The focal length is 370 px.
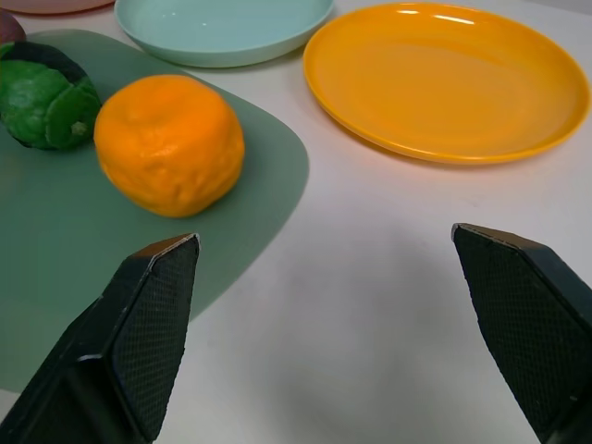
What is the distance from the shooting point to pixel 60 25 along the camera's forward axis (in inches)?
13.48

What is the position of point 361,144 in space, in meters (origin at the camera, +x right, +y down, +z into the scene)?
(0.046, -0.050, 0.239)

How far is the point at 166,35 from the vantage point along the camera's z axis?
1.065 ft

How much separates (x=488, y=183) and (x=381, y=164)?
0.064 meters

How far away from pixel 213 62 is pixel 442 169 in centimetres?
18.7

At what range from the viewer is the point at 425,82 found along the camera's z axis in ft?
0.918

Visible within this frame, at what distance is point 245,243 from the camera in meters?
0.189

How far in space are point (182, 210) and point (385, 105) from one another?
16.4cm

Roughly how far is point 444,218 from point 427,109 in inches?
3.88

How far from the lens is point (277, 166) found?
8.80 inches

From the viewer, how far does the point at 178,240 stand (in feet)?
0.295

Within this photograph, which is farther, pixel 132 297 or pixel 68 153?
pixel 68 153

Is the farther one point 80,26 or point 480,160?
point 80,26

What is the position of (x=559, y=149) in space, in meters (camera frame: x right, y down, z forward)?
(0.174, -0.047, 0.236)

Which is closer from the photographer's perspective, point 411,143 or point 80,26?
point 411,143

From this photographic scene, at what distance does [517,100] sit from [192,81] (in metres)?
0.229

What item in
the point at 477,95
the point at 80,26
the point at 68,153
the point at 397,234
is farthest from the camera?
the point at 80,26

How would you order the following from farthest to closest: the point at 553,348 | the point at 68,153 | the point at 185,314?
the point at 68,153 > the point at 185,314 > the point at 553,348

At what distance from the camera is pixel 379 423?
5.42 inches

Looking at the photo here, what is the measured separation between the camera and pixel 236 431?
13.6cm

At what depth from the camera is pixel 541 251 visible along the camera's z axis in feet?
0.241

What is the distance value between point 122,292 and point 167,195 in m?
0.109

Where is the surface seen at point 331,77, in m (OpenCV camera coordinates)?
(0.031, -0.110, 0.279)
